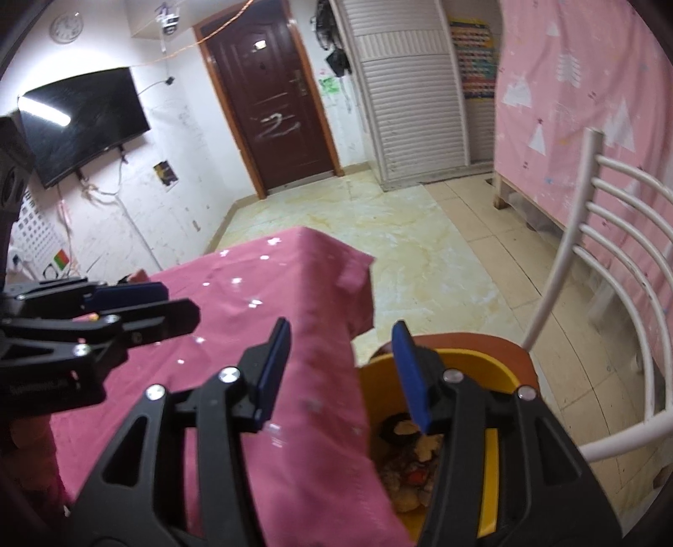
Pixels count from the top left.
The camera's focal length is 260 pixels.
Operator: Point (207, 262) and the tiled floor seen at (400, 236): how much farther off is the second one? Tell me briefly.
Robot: The gap is 1.2 metres.
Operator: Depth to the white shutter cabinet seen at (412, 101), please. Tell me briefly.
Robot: The camera is 1.5 metres from the white shutter cabinet seen at (412, 101).
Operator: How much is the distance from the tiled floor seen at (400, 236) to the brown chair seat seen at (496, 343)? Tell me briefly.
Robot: 1.1 metres or so.
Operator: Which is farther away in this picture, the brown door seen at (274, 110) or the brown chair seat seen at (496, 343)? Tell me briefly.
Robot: The brown door is the farther one.
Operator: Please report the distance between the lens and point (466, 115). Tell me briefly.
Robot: It's 1.6 metres away.
